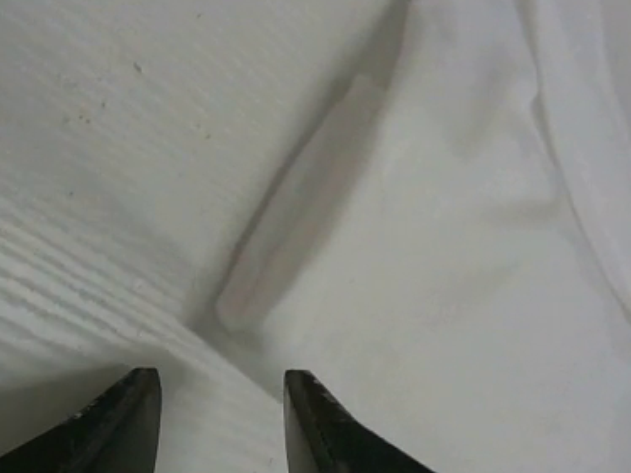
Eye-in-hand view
Q: Using depth, how far is pixel (x=596, y=225) from pixel (x=616, y=97)? Use cm.
A: 6.9 centimetres
Q: depth from camera for pixel (x=616, y=97)
Use cm.
A: 36.1 centimetres
Q: Looking at this photo, what's the depth of pixel (x=596, y=225)? Use cm.
A: 34.3 centimetres
Q: does pixel (x=326, y=44) exceed 30 centimetres in distance from the camera
A: No
Q: Work out which of pixel (x=321, y=394) and pixel (x=426, y=36) is closer to the camera.
A: Pixel (x=321, y=394)
Q: What distance separates pixel (x=193, y=227) from pixel (x=579, y=54)? Use cm.
A: 23.7 centimetres
Q: what is distance between pixel (x=326, y=44) and pixel (x=321, y=394)
Use cm.
A: 11.3 centimetres
Q: Can you tell how far pixel (x=193, y=227) is from the camera? Use cm.
A: 15.9 centimetres
